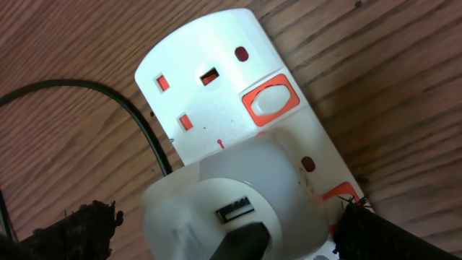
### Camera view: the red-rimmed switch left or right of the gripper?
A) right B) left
A)

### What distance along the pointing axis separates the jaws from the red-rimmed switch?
25 mm

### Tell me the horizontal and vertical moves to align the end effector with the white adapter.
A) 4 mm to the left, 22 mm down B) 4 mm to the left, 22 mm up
B)

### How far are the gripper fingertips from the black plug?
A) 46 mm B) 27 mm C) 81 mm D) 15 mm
B)

